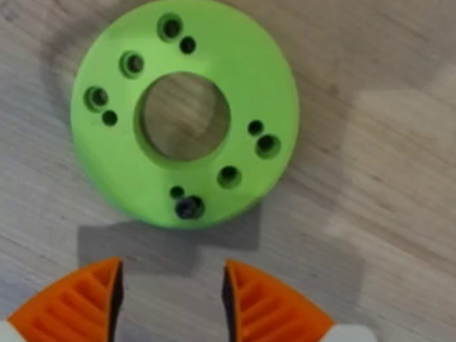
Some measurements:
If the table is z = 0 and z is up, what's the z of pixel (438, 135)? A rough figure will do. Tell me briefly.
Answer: Measured up from the table, pixel (438, 135) is at 0 inches.
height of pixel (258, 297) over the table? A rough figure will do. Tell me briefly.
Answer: Relative to the table, the height of pixel (258, 297) is 4 inches.
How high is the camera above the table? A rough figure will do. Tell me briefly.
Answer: The lens's height over the table is 9 inches.
